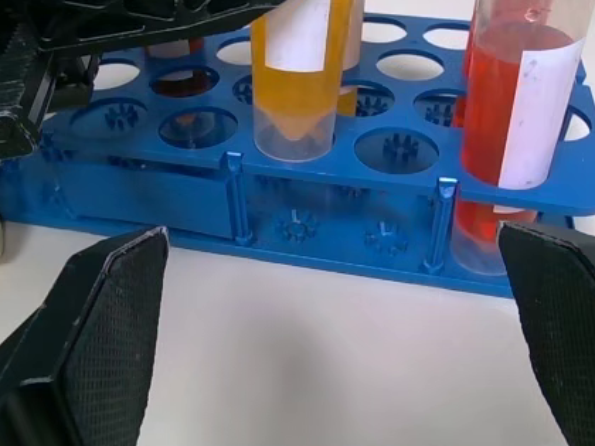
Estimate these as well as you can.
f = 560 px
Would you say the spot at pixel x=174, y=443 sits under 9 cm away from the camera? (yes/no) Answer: no
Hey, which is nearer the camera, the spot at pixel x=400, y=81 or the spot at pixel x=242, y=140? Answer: spot at pixel x=242, y=140
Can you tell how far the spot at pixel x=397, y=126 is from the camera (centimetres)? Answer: 20.2
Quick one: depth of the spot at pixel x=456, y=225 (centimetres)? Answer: 18.9
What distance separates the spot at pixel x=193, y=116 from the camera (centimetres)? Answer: 21.2
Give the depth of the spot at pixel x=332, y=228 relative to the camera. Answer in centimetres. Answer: 21.6
